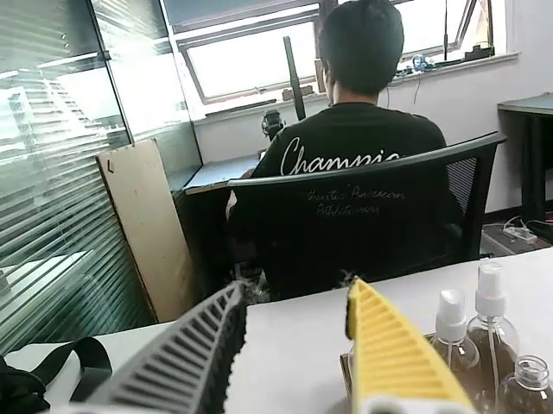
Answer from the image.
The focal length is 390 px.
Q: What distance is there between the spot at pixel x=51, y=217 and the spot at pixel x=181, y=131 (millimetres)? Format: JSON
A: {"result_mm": 1059}
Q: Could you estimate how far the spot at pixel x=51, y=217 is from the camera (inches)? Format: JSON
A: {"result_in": 36.0}
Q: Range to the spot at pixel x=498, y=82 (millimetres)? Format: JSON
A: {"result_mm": 2092}
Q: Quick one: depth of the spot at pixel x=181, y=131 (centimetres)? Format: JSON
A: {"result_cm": 189.5}
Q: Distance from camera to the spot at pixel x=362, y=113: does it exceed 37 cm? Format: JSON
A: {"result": true}
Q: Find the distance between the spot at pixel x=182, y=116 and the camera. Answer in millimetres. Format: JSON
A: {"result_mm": 1968}
